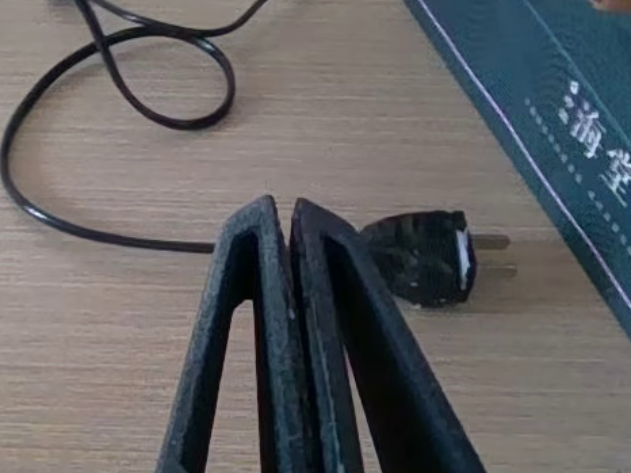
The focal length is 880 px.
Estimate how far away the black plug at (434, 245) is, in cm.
27.5
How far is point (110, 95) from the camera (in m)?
0.351
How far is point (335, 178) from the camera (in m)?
0.318
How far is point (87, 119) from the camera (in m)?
0.341
